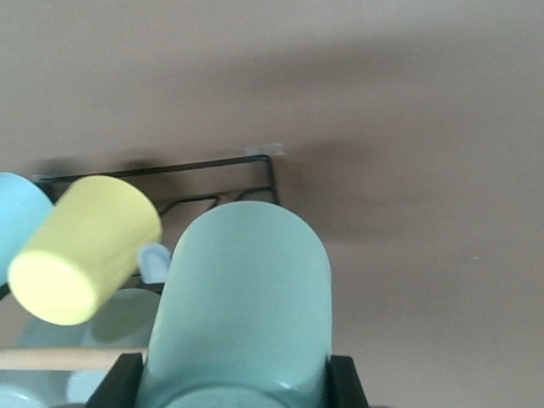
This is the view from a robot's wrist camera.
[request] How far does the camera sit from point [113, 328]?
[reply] 12.8 in.
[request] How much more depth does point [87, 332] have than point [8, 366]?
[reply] 1.7 in.
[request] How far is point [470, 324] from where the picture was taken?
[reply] 16.8 in.
